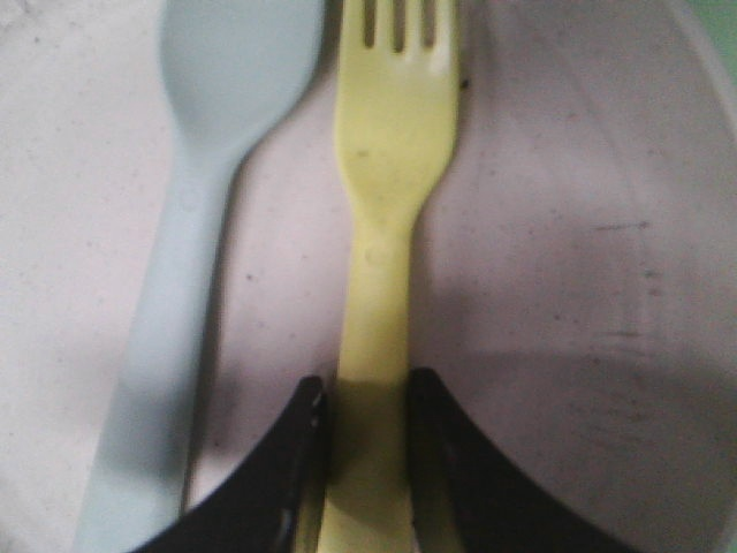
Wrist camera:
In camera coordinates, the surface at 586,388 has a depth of 12 cm.
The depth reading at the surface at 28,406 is 12 cm.
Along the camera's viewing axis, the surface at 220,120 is 11 cm out.
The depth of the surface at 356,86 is 11 cm.
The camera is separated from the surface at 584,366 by 12 cm.
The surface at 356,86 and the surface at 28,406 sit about 10 cm from each other.
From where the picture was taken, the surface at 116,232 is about 12 cm away.
